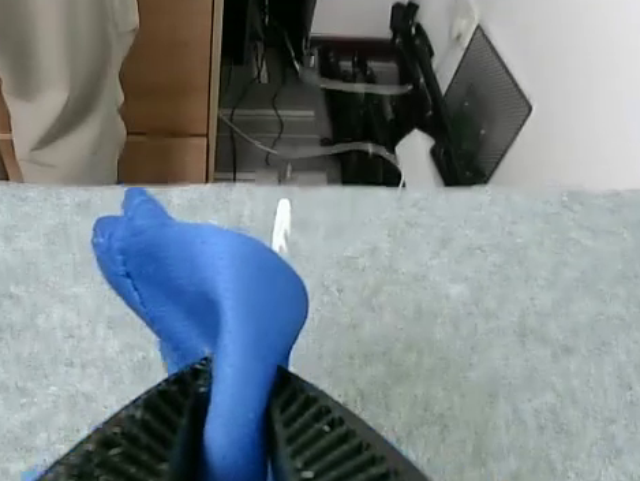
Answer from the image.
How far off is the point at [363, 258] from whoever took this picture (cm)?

49.4 centimetres.

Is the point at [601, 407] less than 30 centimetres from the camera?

no

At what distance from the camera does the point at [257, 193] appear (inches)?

Estimated at 21.0 inches.

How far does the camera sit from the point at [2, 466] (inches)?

The camera is 14.4 inches from the point at [2, 466].

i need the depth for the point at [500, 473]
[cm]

39.2 centimetres, roughly.

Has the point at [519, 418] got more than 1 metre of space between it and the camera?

no

